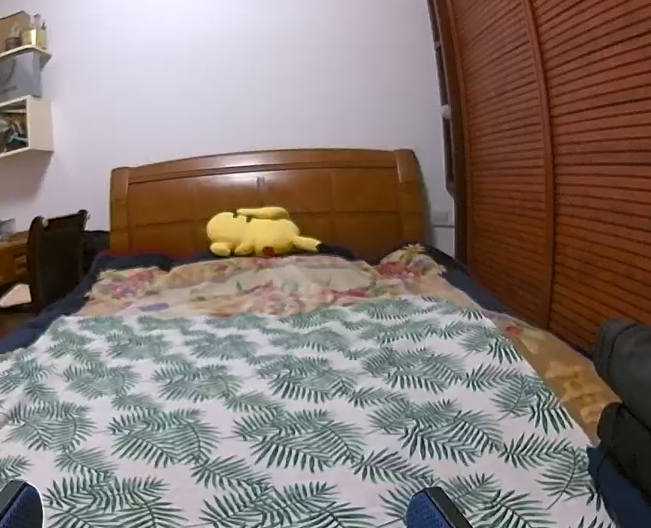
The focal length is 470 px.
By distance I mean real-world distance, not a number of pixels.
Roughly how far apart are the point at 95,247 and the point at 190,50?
42.86 inches

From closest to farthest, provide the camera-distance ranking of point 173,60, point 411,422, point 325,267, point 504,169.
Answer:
point 411,422 → point 504,169 → point 325,267 → point 173,60

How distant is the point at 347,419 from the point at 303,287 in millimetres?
954

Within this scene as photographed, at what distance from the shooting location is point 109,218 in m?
2.061

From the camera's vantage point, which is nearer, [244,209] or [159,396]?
[159,396]

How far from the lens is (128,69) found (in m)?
2.058

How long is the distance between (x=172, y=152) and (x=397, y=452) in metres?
1.947

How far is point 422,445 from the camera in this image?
59.2 cm

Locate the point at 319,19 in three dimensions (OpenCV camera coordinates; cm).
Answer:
(3.3, -123.2, 210.6)

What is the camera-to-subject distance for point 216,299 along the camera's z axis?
1.525 metres

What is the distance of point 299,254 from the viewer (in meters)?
1.952

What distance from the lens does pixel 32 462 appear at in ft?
1.646

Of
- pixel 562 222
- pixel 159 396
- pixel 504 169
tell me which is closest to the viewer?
pixel 159 396

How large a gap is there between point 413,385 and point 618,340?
413 millimetres

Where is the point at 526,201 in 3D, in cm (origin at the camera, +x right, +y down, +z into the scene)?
(60.9, -20.8, 130.3)

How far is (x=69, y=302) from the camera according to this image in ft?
4.760

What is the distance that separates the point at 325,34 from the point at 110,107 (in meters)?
1.124

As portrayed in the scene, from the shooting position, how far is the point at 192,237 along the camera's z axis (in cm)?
207.4

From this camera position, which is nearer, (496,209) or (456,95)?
(496,209)

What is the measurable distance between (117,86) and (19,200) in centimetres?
81.8

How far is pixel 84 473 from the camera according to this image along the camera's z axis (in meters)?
0.497

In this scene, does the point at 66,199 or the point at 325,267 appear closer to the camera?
the point at 325,267

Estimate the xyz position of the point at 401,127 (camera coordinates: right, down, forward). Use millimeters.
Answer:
(392, -677, 2209)
